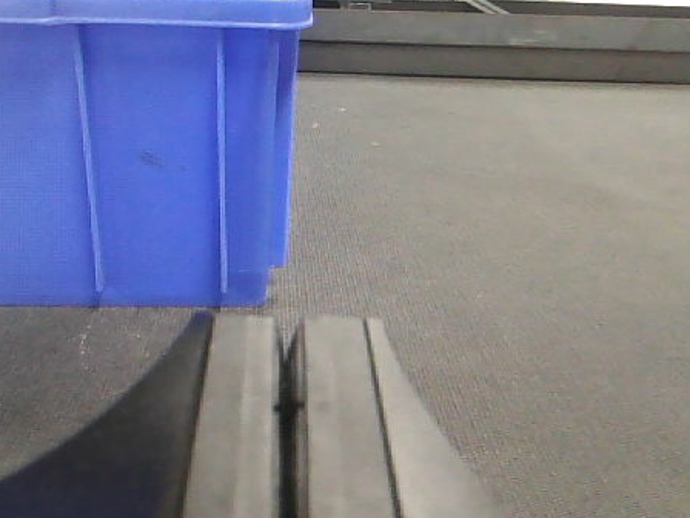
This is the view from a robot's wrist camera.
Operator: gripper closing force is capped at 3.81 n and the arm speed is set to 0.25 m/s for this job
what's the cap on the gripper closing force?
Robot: 3.81 n
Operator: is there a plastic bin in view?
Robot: yes, there's a plastic bin in view.
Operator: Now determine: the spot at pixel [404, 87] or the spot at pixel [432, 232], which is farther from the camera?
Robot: The spot at pixel [404, 87].
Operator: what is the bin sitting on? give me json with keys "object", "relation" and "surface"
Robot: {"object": "bin", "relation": "on", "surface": "grey textured surface"}
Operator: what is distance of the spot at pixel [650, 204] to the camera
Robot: 633 millimetres.
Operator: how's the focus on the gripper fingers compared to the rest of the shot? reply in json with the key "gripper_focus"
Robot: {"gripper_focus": "a bit blurry"}
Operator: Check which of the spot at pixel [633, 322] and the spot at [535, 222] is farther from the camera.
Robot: The spot at [535, 222].
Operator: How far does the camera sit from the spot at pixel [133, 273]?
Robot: 399 millimetres.
